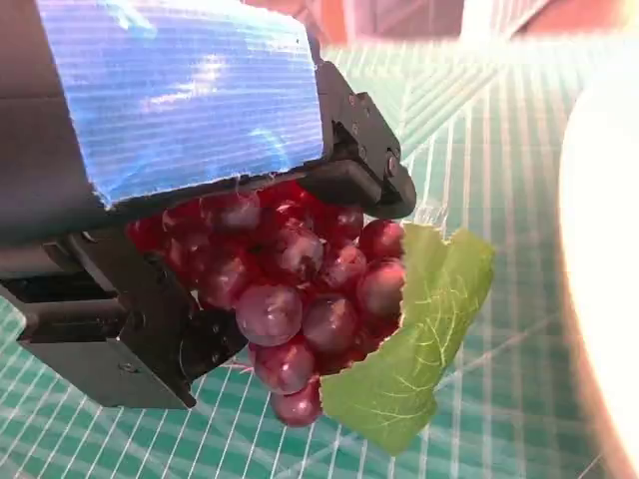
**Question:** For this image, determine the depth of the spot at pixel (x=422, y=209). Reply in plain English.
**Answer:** The range from the camera to the spot at pixel (x=422, y=209) is 8.2in.

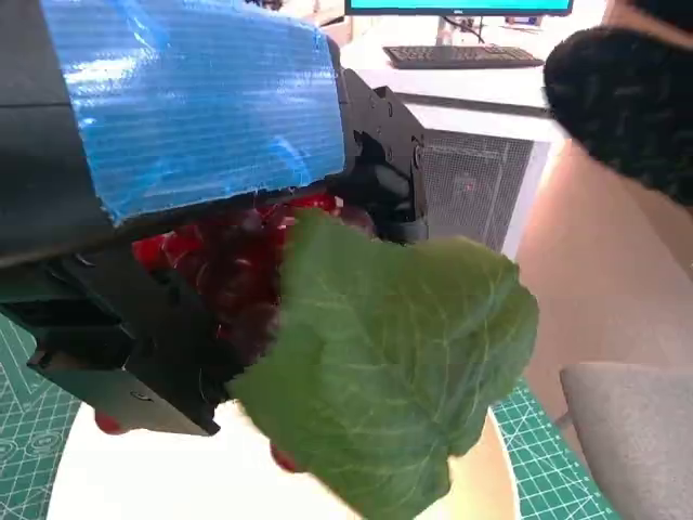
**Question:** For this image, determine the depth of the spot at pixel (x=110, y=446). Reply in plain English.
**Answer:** The range from the camera to the spot at pixel (x=110, y=446) is 9.2in.

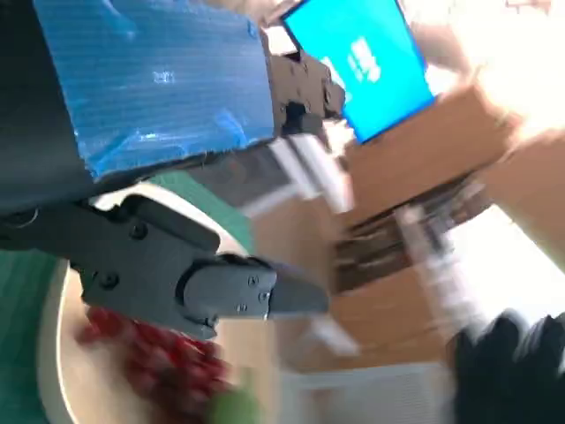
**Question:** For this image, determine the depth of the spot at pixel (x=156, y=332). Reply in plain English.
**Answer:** The range from the camera to the spot at pixel (x=156, y=332) is 11.6in.

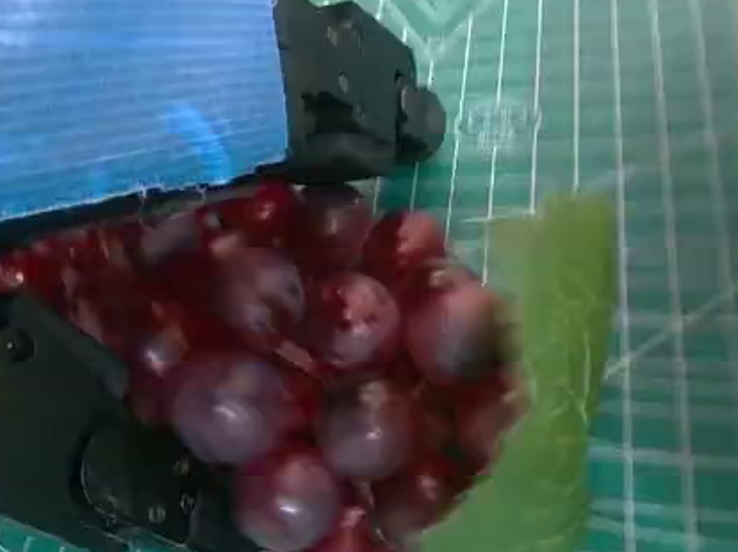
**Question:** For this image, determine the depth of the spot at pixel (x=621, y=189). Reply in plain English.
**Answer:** The range from the camera to the spot at pixel (x=621, y=189) is 6.5in.

